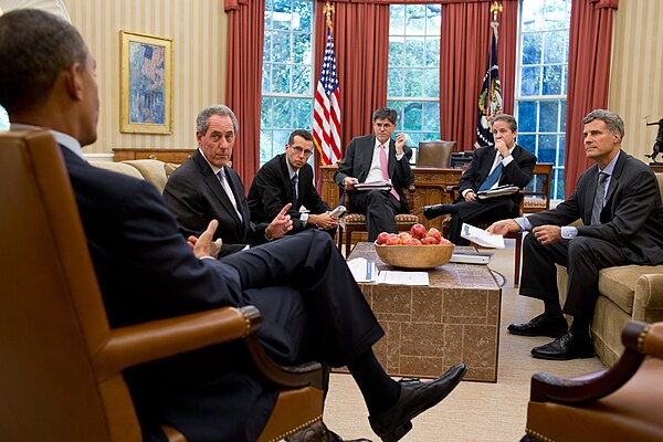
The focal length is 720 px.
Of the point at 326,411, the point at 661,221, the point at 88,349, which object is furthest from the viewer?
the point at 661,221

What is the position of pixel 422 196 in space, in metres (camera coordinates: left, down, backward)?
(-0.97, -0.26, -7.63)

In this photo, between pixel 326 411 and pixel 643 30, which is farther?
pixel 643 30

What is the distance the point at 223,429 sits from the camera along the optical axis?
165cm

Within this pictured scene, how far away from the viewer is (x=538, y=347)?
3877 mm

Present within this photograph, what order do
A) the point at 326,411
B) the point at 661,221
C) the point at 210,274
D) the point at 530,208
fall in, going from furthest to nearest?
1. the point at 530,208
2. the point at 661,221
3. the point at 326,411
4. the point at 210,274

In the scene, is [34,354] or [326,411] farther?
[326,411]

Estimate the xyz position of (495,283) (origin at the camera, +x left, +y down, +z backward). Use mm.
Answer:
(-787, 299, -3443)

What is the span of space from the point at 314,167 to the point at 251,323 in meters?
7.95

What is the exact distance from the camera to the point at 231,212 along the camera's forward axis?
3643mm

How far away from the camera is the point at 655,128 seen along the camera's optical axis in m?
8.31

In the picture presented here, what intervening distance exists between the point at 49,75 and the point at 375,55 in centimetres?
829

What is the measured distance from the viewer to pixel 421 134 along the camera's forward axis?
988 cm

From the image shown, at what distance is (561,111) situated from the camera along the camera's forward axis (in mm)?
9336

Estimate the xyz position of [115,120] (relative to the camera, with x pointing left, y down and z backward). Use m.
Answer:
(2.52, -1.17, -8.38)

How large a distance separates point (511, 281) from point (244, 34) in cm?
484

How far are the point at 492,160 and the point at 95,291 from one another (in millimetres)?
5125

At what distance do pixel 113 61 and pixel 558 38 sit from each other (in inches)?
218

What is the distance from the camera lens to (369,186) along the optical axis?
6219 mm

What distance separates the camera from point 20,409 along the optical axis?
1.52 m

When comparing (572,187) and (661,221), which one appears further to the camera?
(572,187)

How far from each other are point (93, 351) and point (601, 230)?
317cm

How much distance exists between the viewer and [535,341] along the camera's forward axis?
4.16m
